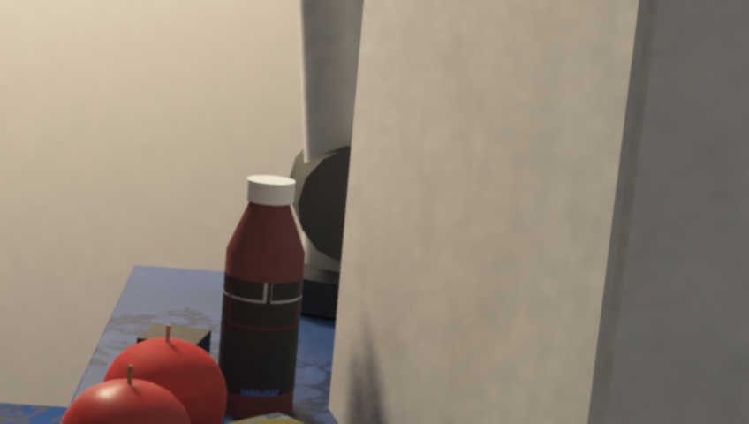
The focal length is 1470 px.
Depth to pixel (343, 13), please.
~113.1 centimetres.
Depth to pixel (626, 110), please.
~53.4 centimetres.
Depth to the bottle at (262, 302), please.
~90.1 centimetres.
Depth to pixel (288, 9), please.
~303.7 centimetres.
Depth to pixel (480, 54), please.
~68.8 centimetres.
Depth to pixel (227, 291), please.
~91.2 centimetres.
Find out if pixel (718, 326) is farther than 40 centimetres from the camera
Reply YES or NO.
YES.
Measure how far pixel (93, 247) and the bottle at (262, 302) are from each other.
~227.4 centimetres.
